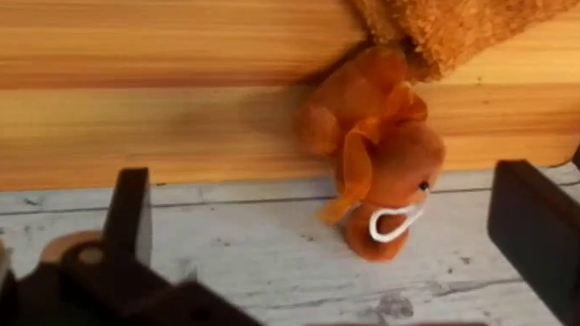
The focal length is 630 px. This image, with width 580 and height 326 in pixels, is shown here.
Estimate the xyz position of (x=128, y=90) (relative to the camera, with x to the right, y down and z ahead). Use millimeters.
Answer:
(-62, -28, 235)

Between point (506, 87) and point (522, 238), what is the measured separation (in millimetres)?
149

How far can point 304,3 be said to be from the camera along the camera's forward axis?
0.758ft

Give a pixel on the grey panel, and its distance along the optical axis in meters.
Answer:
(258, 239), 0.258 meters

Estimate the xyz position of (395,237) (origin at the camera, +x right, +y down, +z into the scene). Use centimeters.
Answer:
(4.0, 2.8, 25.0)

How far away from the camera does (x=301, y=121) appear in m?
0.249

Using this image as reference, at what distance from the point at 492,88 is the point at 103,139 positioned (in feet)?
0.550

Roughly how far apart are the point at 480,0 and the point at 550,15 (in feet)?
0.098

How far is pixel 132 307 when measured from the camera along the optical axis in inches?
3.76

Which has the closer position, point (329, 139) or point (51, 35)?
point (51, 35)

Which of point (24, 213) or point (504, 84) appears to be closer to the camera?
point (24, 213)

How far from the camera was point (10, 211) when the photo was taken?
24.4cm

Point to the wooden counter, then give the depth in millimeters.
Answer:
(62,15), 209 millimeters

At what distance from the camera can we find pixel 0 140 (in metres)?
0.233

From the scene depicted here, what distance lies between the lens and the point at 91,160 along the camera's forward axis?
25.1cm

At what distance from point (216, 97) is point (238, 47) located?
23mm

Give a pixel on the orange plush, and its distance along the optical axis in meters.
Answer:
(383, 143), 0.233 meters

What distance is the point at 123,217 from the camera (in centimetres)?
12.6

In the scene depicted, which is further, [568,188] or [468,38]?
[568,188]

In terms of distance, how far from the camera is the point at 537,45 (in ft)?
0.900
